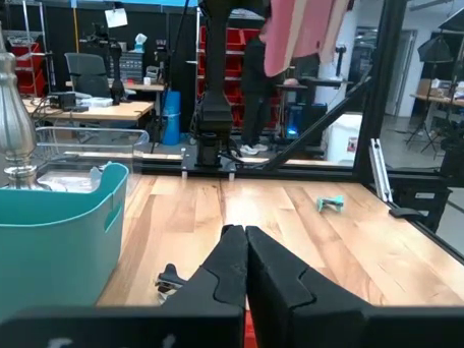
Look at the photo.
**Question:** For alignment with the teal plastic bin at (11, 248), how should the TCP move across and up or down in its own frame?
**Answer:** left 6.9 inches; down 3.2 inches

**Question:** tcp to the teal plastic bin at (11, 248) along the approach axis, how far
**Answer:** approximately 5.3 inches

